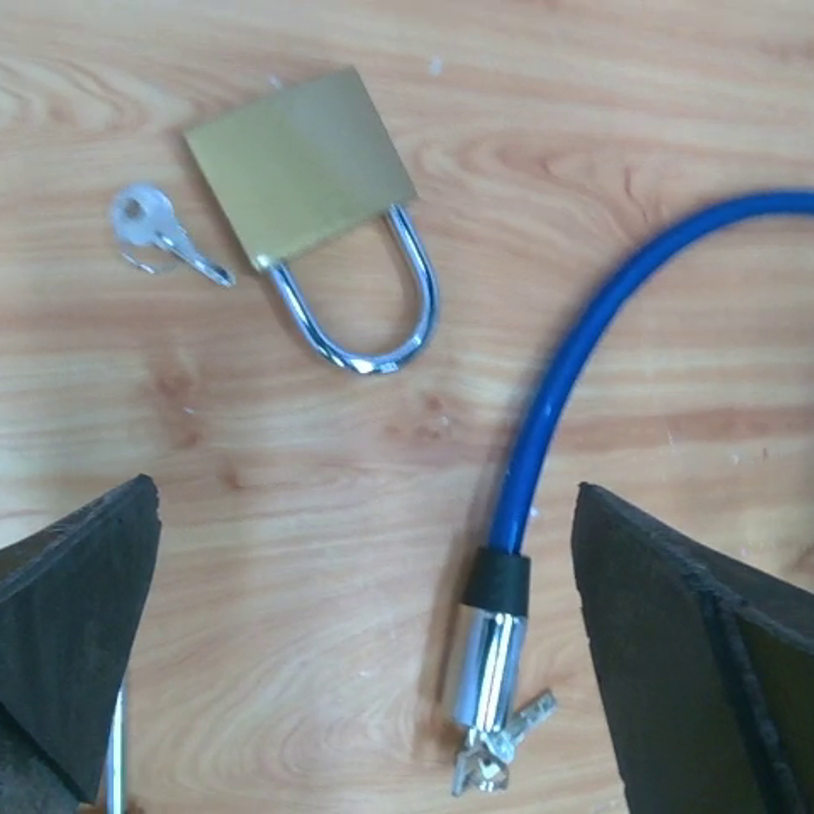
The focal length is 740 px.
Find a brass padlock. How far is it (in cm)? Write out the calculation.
Location: (301, 165)
Endpoints: (266, 97), (401, 365)
Apparent span = √((401 − 266)² + (365 − 97)²) = 300 px
True span ≈ 9.9 cm
Depth = focal length × true span ÷ apparent span = 740 × 9.9 ÷ 300 = 24.4 cm
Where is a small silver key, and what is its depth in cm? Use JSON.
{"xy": [144, 221], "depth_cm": 23.6}
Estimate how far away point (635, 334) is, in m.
0.304
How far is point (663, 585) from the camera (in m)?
0.104
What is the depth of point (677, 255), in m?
0.305
